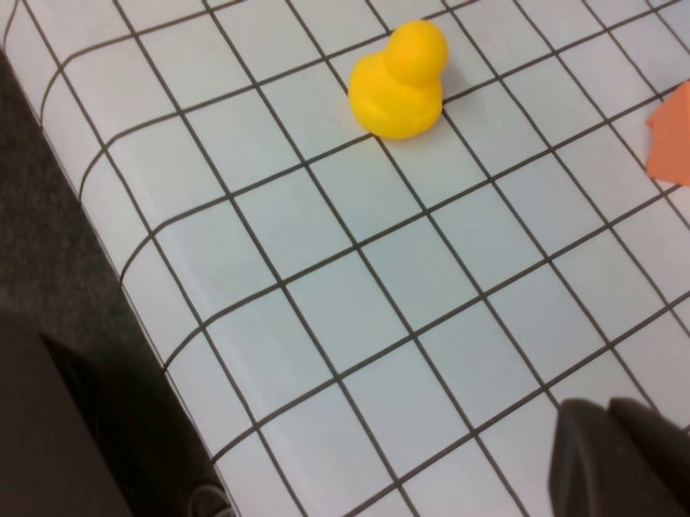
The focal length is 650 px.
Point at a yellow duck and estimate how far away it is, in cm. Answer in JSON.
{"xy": [397, 81], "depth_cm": 30.6}
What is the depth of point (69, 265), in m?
0.75
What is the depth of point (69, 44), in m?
0.32
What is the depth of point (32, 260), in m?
0.74
